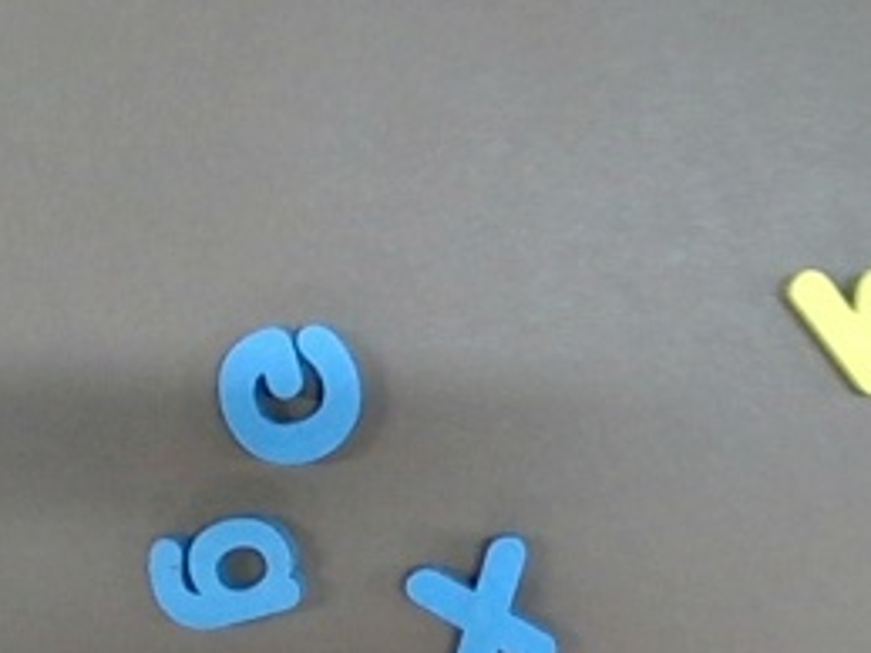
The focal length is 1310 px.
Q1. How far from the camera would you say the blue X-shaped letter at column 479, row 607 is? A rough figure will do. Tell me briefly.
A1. Depth: 30cm.

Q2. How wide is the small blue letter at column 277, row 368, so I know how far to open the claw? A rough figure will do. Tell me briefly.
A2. roughly 3cm

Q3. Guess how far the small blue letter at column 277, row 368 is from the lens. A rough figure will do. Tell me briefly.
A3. The small blue letter at column 277, row 368 sits about 29cm away.

